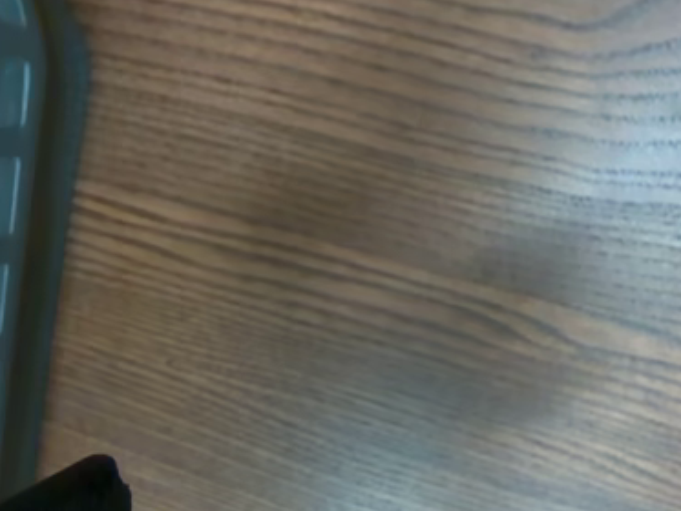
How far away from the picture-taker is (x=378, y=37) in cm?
21.9

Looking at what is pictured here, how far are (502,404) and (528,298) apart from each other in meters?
0.044

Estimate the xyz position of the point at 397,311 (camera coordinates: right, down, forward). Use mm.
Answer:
(23, 22, 232)

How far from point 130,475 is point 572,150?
234 millimetres

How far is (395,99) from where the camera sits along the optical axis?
0.221 metres

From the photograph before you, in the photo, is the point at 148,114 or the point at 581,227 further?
the point at 148,114

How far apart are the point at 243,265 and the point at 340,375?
59 millimetres

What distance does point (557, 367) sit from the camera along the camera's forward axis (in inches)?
8.58

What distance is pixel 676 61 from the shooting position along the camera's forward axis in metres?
0.193

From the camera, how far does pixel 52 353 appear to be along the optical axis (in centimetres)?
27.6

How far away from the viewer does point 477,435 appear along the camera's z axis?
0.230 metres

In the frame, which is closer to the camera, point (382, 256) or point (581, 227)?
point (581, 227)

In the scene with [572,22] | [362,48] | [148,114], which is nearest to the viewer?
[572,22]

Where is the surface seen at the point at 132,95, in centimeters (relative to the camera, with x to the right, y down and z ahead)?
(-8.1, -6.3, 24.8)

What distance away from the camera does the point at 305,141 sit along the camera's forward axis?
0.232 meters

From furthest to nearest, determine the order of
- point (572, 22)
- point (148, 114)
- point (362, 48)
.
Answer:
point (148, 114)
point (362, 48)
point (572, 22)

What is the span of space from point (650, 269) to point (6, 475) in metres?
0.278

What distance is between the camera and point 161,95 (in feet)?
0.803

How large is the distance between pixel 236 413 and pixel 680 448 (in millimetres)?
180

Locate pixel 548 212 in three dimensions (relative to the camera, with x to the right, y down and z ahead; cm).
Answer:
(7.7, -1.6, 21.1)

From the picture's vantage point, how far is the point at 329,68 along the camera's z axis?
22.6cm

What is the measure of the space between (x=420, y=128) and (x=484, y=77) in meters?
0.029

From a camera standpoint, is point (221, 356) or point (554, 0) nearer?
point (554, 0)
